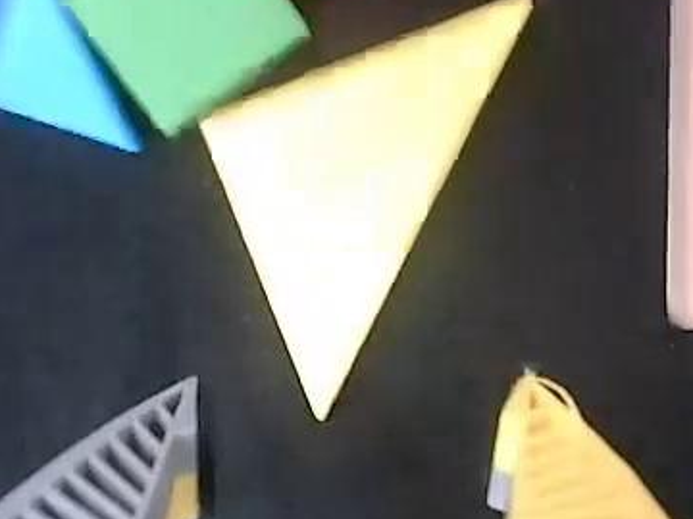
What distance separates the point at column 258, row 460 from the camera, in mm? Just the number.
194
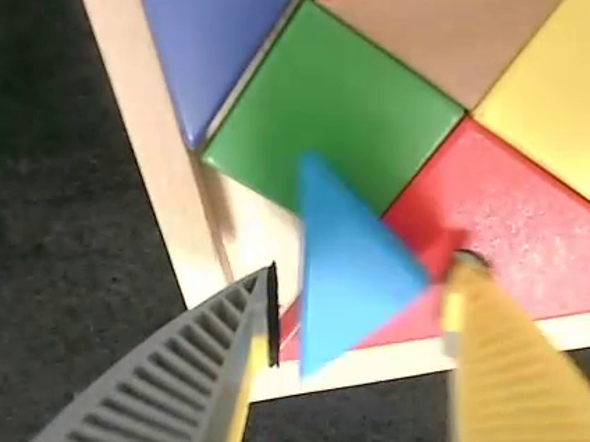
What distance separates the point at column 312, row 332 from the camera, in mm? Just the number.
125
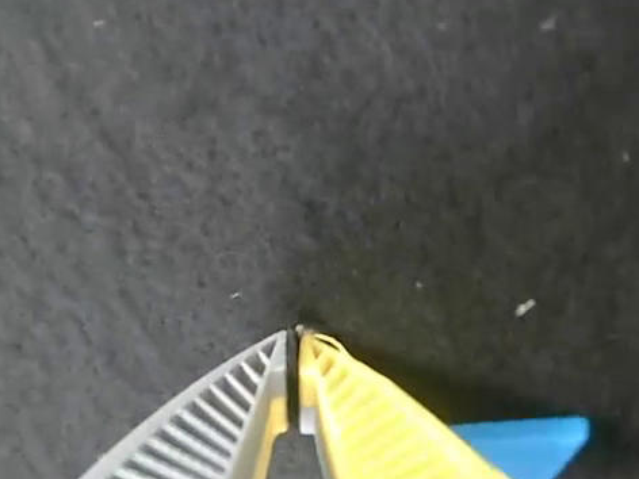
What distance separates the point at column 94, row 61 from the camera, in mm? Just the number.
131
